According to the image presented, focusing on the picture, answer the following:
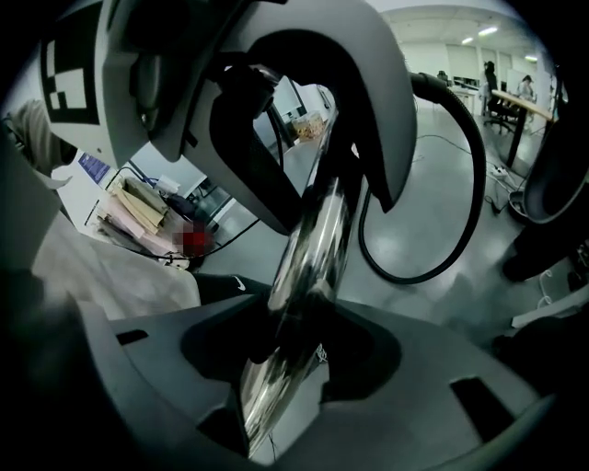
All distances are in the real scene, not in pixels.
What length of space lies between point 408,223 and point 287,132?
3024 millimetres

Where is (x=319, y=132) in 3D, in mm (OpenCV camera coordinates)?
(672, -2282, 2792)

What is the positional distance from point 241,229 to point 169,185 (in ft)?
3.429

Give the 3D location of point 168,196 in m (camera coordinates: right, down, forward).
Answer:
(-1.439, -0.402, 1.307)

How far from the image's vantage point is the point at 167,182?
4.116 ft

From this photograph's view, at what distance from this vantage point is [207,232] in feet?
6.999

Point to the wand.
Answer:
(313, 249)

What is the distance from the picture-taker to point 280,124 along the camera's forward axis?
2570 mm

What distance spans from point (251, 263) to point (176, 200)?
45.55 inches

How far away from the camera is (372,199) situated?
3.652ft

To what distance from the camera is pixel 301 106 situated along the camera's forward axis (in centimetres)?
277.7

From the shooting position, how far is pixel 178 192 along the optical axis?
183.0 cm

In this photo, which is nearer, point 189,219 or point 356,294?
point 356,294

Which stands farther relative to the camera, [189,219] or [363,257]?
[189,219]

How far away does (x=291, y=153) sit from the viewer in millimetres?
2745

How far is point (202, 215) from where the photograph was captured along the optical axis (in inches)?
89.31

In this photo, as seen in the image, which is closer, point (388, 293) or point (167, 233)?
point (388, 293)

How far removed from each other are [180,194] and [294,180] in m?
1.837

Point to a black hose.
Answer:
(479, 162)
